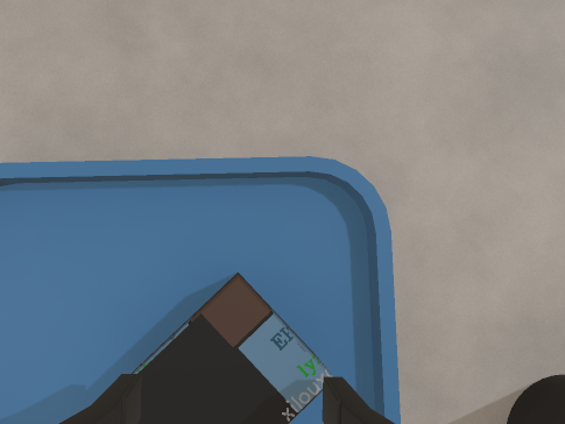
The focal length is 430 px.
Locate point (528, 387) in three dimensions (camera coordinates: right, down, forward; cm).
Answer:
(11.9, 8.6, 21.8)

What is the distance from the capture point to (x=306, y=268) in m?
0.209

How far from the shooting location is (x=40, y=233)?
7.78 inches

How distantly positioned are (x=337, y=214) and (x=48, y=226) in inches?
5.50

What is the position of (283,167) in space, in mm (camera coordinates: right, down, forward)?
(0, -21, 199)

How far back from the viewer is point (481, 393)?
215 millimetres

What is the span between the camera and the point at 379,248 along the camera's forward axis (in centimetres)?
20.0

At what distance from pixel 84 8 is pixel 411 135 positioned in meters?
0.177

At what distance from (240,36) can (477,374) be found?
0.670ft

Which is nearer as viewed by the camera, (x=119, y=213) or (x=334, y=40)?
(x=119, y=213)

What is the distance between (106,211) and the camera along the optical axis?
0.663 ft

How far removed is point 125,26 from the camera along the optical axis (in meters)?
0.215

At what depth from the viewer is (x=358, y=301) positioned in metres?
0.210

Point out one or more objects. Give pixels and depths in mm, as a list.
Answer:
- tray (118, 284): 199 mm
- box (225, 387): 165 mm

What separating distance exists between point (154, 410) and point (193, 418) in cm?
1.6

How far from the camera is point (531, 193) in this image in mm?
228
